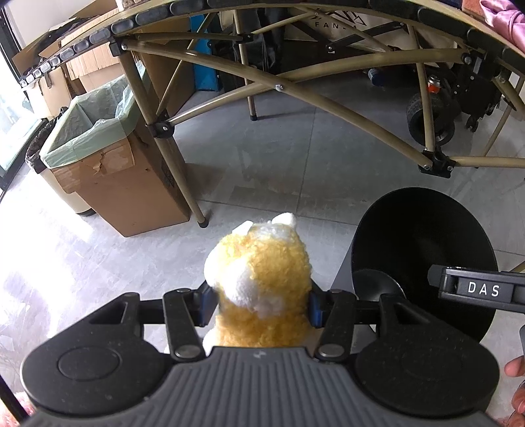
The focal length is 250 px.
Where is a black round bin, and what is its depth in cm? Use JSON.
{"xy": [414, 229], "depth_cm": 31.8}
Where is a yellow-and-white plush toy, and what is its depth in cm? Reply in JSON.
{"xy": [258, 270], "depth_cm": 10.0}
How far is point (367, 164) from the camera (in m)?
0.640
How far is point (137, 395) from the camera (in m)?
0.039
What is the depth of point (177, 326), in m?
0.071
